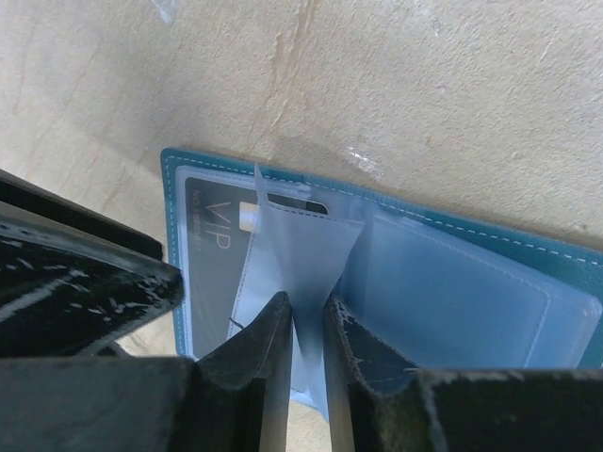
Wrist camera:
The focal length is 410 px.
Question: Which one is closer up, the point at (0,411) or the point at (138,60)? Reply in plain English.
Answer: I'd say the point at (0,411).

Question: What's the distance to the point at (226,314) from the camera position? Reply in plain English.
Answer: The camera is 17.1 centimetres from the point at (226,314).

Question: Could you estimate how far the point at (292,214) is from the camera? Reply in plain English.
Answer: That's 13.7 centimetres.

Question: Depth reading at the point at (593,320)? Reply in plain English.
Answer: The point at (593,320) sits about 10.4 centimetres away.

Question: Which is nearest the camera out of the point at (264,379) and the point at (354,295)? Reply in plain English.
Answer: It's the point at (264,379).

